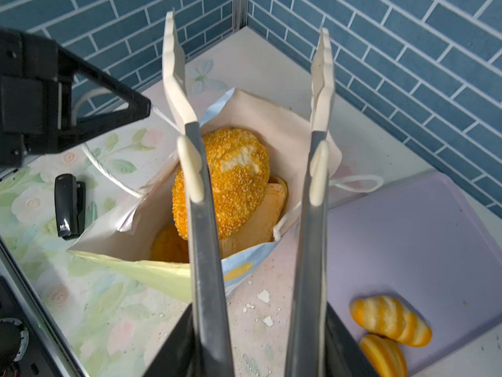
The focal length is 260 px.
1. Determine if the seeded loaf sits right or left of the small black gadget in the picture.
right
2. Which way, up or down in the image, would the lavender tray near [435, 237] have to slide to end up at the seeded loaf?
up
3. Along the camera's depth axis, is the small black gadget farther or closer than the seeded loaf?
farther
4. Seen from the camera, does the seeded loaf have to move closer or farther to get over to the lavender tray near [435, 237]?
farther
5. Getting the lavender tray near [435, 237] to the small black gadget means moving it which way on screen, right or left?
left
